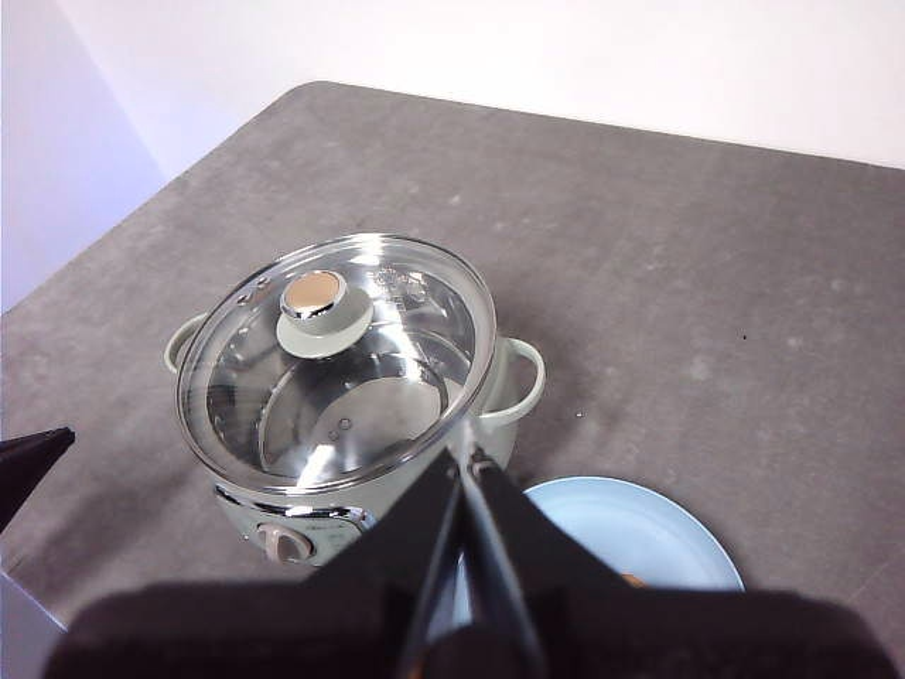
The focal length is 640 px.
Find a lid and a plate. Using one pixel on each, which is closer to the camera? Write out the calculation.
Lid: pixel (331, 413), depth ≈ 57.9 cm
Plate: pixel (624, 522), depth ≈ 47.6 cm
Compare the depths: 47.6 < 57.9
Closer: plate
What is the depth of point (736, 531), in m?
0.468
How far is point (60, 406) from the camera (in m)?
0.672
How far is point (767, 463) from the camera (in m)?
0.496
